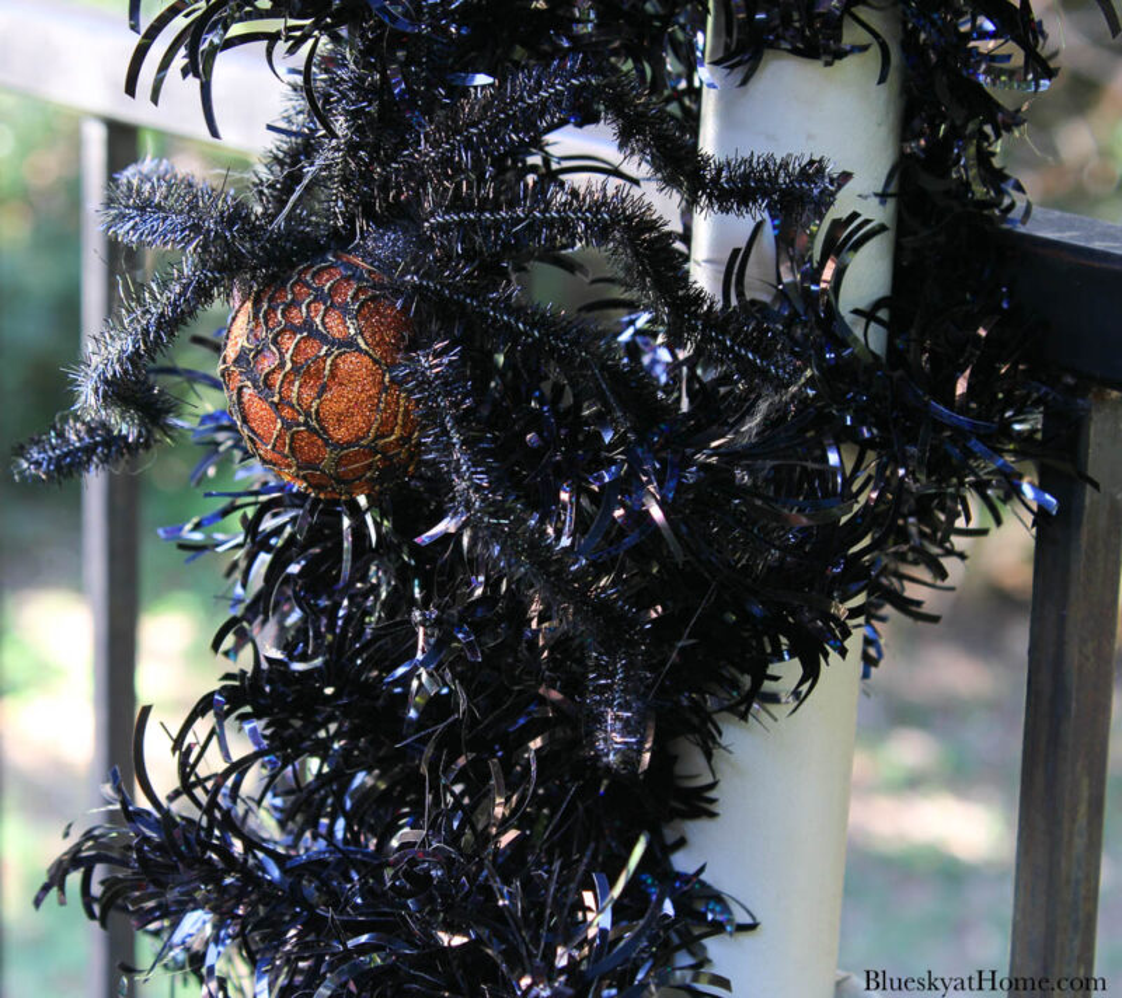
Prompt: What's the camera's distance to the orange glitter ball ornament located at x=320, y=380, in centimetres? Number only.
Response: 64.6

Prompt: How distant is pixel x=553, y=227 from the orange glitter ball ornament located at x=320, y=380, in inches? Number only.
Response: 3.6

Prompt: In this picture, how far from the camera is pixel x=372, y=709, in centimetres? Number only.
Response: 72.3

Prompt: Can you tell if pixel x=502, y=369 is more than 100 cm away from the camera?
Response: No

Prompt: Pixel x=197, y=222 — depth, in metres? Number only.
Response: 0.656

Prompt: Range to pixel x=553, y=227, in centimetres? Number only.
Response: 63.4

